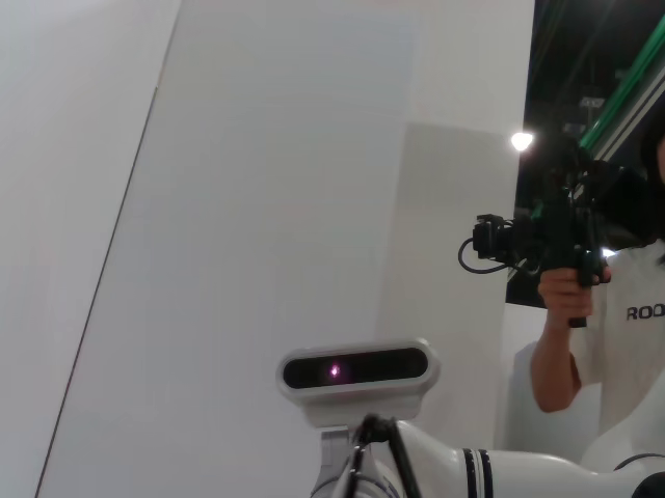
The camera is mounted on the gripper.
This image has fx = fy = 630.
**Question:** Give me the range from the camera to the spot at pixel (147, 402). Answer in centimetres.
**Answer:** 84.7 cm

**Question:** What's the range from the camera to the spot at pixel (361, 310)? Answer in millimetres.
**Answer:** 907 mm

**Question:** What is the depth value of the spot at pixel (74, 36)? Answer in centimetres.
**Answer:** 74.1 cm

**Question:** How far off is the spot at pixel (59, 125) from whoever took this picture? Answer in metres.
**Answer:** 0.740 m

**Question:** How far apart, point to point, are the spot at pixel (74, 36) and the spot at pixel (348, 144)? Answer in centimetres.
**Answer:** 41.7 cm

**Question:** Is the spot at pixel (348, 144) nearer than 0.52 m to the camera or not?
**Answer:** Nope

